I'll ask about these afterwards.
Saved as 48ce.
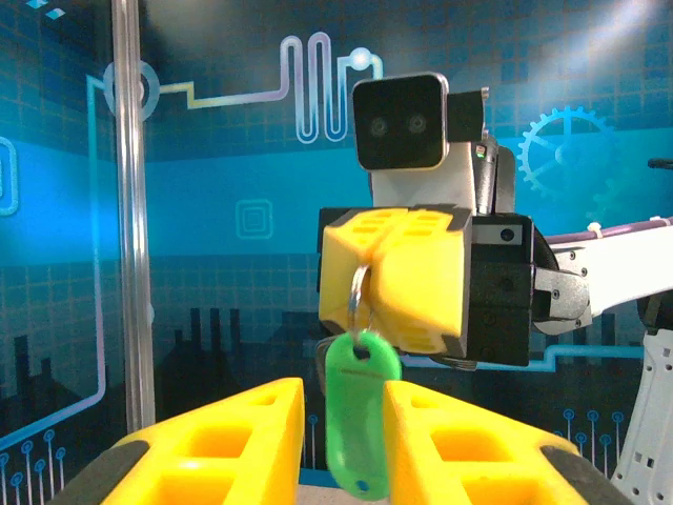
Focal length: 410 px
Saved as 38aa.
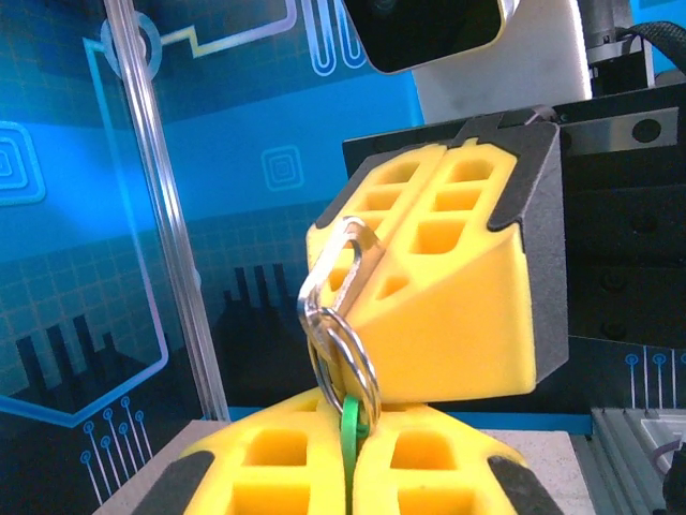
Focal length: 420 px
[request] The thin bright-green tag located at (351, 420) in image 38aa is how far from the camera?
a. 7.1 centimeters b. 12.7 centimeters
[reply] a. 7.1 centimeters
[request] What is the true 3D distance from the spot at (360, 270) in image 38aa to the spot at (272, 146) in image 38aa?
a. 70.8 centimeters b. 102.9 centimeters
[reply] a. 70.8 centimeters
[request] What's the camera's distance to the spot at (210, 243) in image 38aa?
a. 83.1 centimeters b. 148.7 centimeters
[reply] a. 83.1 centimeters
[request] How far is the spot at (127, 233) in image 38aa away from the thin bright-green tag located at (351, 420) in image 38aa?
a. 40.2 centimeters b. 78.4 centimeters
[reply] b. 78.4 centimeters
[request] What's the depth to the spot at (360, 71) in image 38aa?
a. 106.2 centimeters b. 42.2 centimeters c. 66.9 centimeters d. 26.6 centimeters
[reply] c. 66.9 centimeters
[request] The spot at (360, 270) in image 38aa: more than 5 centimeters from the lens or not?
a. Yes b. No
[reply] a. Yes
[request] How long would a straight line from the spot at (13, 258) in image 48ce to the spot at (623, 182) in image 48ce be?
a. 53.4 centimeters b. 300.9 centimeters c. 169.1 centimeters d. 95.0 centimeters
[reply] d. 95.0 centimeters
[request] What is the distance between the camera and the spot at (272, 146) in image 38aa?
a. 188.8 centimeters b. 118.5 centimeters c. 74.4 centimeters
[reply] c. 74.4 centimeters
